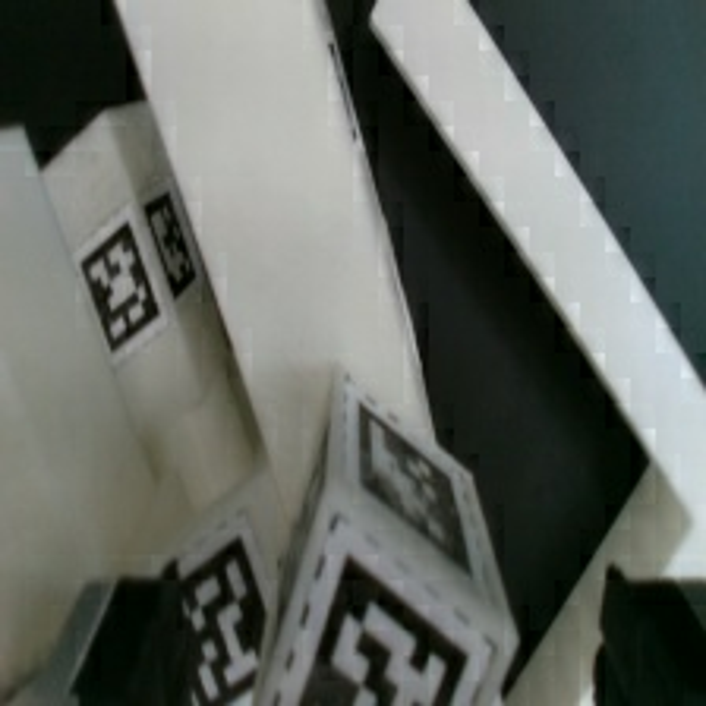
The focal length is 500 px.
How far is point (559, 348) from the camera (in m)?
0.198
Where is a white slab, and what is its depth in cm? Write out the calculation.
Pixel: (291, 234)
Edge pixels: (205, 256), (372, 200)
Size in the image = √((372 − 205)² + (256 − 200)²) = 176 px
Real size ≈ 3.3 cm
Distance = focal length × real size / size in the image = 500 × 3.3 / 176 = 9.4 cm
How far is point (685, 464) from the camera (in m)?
0.173
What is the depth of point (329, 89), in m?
0.090
